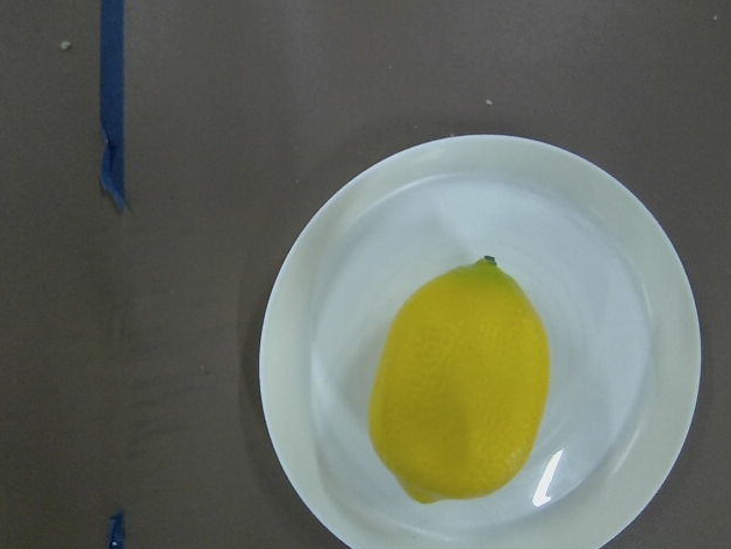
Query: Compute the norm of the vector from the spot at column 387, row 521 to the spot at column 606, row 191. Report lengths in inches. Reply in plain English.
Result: The straight-line distance between the spot at column 387, row 521 and the spot at column 606, row 191 is 6.6 in.
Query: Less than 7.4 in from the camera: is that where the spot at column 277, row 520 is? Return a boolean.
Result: False
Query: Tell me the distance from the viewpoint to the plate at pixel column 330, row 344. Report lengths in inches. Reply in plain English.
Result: Measured from the camera, the plate at pixel column 330, row 344 is 9.1 in away.
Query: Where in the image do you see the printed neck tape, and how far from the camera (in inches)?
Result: There isn't a printed neck tape in this view.
